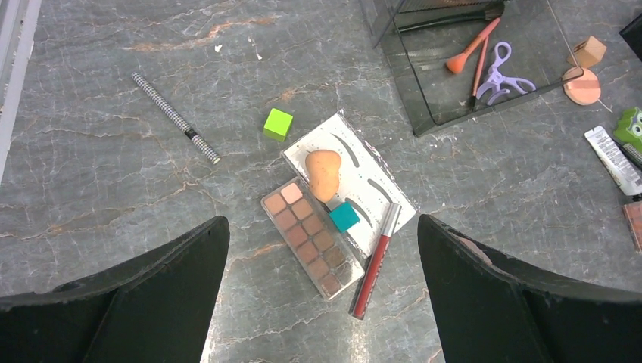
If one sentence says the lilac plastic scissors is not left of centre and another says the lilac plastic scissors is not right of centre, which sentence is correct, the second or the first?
the first
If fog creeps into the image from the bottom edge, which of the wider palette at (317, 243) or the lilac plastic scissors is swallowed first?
the wider palette
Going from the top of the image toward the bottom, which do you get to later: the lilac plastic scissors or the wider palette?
the wider palette
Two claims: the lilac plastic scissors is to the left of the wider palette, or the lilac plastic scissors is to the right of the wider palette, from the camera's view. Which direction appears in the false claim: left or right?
left
